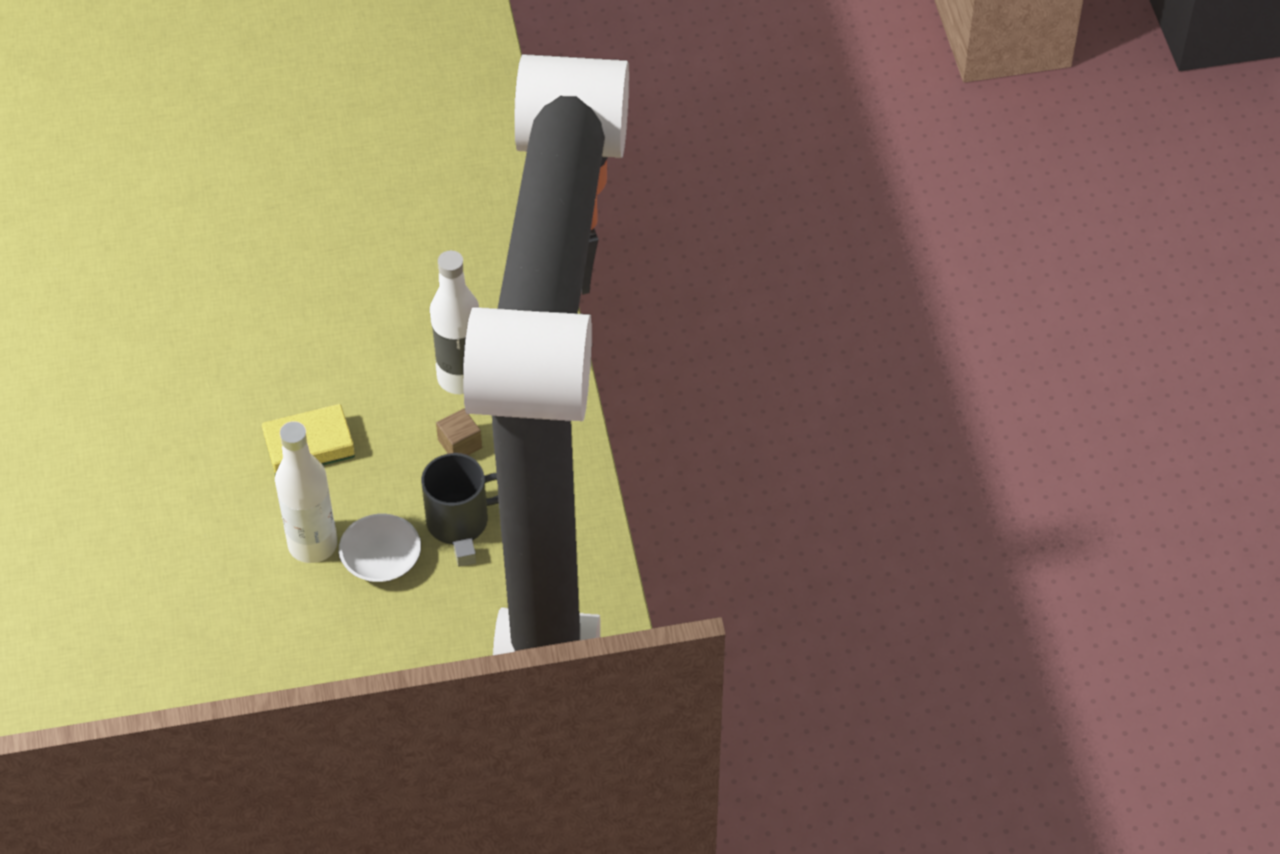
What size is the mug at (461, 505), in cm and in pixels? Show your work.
Actual span ≈ 10.4 cm
Opposite edges: (456, 453), (465, 539)
Span in the image = sqrt((465 - 456)^2 + (539 - 453)^2) = 86 px
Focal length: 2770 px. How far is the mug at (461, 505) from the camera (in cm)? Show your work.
Depth = focal length * actual span / span in the image = 2770 * 10.4 / 86 = 335.0 cm
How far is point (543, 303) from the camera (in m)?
2.656
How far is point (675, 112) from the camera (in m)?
4.666
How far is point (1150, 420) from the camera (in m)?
4.290
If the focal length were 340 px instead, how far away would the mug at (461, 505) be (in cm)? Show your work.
Depth = focal length * actual span / span in the image = 340 * 10.4 / 86 = 41.1 cm
